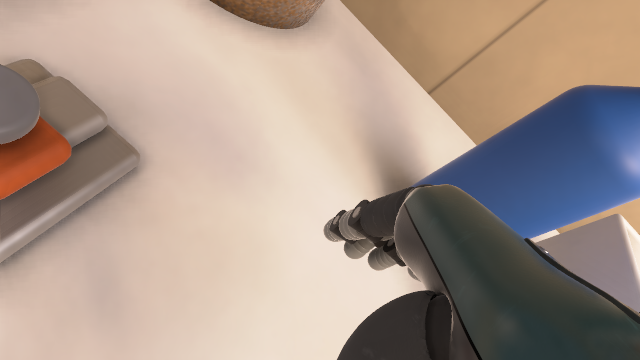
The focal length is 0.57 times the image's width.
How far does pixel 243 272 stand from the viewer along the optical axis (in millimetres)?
280

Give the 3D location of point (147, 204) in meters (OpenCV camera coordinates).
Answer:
(-0.121, 0.017, 0.261)

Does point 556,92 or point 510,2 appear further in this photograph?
point 556,92

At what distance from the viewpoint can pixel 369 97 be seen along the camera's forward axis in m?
0.51

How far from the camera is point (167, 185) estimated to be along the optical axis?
277mm

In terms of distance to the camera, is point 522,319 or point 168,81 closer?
point 522,319

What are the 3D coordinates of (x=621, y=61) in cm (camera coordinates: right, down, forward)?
(48.4, -19.0, 59.6)

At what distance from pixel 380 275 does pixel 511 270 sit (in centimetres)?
28.7

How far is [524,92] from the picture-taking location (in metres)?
0.68

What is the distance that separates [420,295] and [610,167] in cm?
25.1

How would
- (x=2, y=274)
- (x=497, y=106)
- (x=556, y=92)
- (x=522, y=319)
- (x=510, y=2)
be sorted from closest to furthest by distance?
(x=522, y=319) → (x=2, y=274) → (x=510, y=2) → (x=556, y=92) → (x=497, y=106)

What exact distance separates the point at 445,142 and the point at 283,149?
1.049 ft

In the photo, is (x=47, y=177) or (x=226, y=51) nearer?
(x=47, y=177)

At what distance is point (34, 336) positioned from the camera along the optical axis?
0.636ft

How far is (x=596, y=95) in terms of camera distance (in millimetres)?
281

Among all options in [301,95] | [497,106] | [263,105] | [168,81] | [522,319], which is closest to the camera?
[522,319]

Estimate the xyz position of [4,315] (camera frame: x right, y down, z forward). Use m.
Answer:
(-0.162, 0.070, 0.191)

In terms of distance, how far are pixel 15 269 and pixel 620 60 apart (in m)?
0.80

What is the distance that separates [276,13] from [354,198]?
23.5 centimetres

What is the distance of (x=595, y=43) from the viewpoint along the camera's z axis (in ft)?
1.96

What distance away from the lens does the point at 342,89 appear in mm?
481

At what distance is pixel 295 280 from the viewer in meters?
0.30

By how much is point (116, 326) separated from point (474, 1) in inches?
26.91
